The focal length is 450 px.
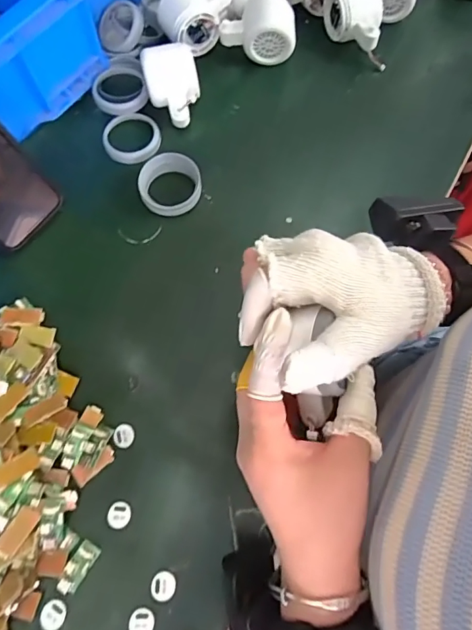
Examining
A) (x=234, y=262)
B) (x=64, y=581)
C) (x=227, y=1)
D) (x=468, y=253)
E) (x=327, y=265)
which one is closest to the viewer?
(x=327, y=265)

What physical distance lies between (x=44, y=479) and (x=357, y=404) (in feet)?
0.80

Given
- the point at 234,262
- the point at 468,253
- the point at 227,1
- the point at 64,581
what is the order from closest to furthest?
1. the point at 468,253
2. the point at 64,581
3. the point at 234,262
4. the point at 227,1

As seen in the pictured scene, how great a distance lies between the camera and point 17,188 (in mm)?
412

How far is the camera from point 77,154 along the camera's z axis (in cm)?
47.2

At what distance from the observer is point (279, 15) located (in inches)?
17.82

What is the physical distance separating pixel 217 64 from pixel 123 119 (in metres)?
0.14

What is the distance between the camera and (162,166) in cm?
44.5

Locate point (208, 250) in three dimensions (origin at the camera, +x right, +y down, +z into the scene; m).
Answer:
(-0.025, -0.064, 0.439)

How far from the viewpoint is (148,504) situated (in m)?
0.37

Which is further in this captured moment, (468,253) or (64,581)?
(64,581)

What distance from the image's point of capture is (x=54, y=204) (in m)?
0.44

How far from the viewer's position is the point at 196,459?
38.5 cm

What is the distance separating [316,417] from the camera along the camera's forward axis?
0.31m

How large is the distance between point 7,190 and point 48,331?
13.0 centimetres

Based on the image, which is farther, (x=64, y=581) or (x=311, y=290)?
(x=64, y=581)

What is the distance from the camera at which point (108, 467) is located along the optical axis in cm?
37.7

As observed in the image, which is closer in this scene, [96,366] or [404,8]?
[96,366]

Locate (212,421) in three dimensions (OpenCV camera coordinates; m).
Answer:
(-0.018, 0.086, 0.395)

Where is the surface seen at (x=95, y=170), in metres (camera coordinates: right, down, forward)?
(-0.144, -0.151, 0.466)

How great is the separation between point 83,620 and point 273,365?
236 millimetres

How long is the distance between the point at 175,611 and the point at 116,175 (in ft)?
1.23

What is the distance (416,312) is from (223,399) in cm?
18.4
